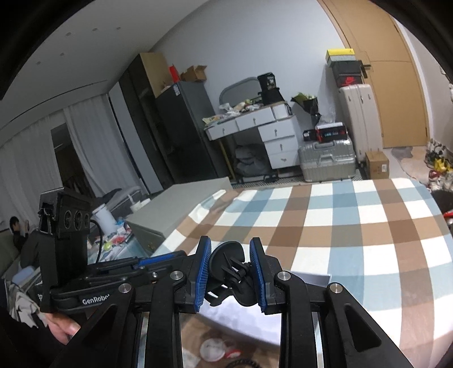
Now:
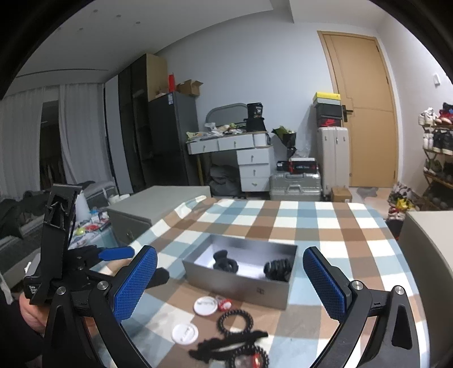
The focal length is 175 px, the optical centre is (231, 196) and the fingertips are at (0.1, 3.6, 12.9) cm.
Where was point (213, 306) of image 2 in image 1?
[221, 351]
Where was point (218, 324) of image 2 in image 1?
out of view
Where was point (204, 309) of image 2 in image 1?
[211, 353]
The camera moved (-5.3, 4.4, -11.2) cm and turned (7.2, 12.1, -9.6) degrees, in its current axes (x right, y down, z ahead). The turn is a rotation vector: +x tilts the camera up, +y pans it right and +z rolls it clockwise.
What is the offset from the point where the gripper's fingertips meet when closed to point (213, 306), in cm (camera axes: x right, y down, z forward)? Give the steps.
Match in image 1: (221, 351)
Lens distortion: too large to triangulate
Depth: about 24.5 cm
Right of the camera: about -2.9 cm
Down from the camera: about 17.9 cm
From the fingertips = (right, down, depth) - fingertips = (-2.9, 17.9, 24.5) - (0.1, 3.6, 12.9) = (-3.0, 14.3, 11.6) cm
Between the fingers? no
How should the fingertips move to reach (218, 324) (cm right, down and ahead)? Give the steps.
Match in image 1: out of view, so can't triangulate
Depth: about 20.6 cm
Right of the camera: about -1.8 cm
Down from the camera: about 18.7 cm
From the fingertips = (right, down, depth) - fingertips = (-1.8, 18.7, 20.6) - (0.1, 3.6, 12.9) = (-1.9, 15.1, 7.7) cm
Between the fingers? no
